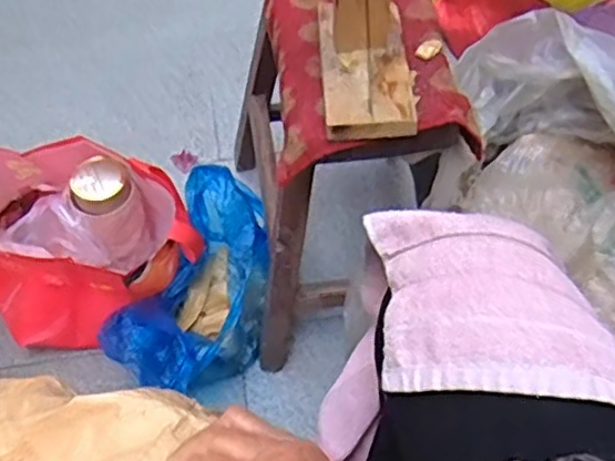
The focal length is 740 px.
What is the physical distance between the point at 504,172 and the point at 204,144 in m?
0.561

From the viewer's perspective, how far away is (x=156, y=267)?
862 millimetres

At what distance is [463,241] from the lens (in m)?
0.515

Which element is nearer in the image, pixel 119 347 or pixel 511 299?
pixel 511 299

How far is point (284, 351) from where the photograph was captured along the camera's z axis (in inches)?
37.02

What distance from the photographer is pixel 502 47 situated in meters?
0.736

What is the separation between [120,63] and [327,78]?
774 millimetres

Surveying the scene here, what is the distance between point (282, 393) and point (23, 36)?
0.849 meters

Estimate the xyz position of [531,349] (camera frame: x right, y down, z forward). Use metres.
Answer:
(0.140, 0.074, 0.467)

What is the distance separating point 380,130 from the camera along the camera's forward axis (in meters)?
0.592

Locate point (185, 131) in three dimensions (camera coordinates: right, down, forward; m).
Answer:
(-0.196, -0.159, 1.177)

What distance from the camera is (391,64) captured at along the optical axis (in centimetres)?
62.2

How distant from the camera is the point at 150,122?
1185 millimetres

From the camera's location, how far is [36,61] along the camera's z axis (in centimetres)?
129.1

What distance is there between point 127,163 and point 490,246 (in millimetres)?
528

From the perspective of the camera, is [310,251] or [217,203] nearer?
[217,203]

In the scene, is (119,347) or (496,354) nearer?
(496,354)

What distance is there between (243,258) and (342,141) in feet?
0.923

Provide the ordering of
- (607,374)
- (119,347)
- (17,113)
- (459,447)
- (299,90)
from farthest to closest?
1. (17,113)
2. (119,347)
3. (299,90)
4. (459,447)
5. (607,374)

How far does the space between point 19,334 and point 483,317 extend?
66.7 cm

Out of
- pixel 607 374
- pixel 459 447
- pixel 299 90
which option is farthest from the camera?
pixel 299 90

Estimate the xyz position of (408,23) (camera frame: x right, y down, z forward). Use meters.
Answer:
(0.090, -0.185, 0.663)

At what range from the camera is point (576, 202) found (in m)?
0.688
